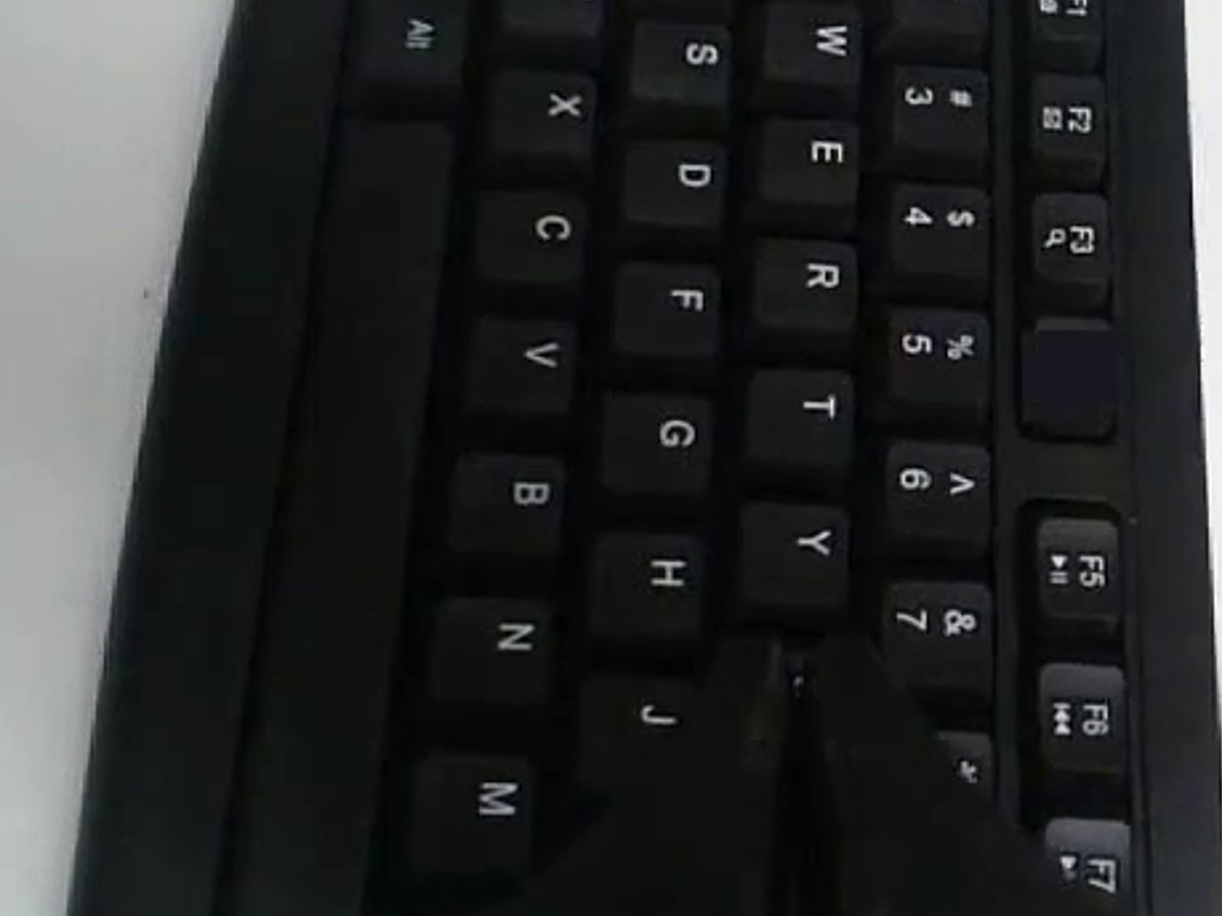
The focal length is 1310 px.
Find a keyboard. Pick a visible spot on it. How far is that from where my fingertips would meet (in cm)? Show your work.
Where the fingertips would meet: pixel (798, 799), depth ≈ 12.0 cm
Keyboard: pixel (685, 256), depth ≈ 18.4 cm
Forward = object depth - fingertip depth = 18.4 - 12.0 = 6.4 cm
Right of the fingertips ≈ -1.5 cm
Down from the fingertips ≈ -5.8 cm
Distance = √(forward² + right² + down²) = √(6.4² + (-1.5)² + (-5.8)²) = 8.8 cm
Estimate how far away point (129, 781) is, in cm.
16.3
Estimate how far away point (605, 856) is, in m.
0.077
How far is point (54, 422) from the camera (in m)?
0.188
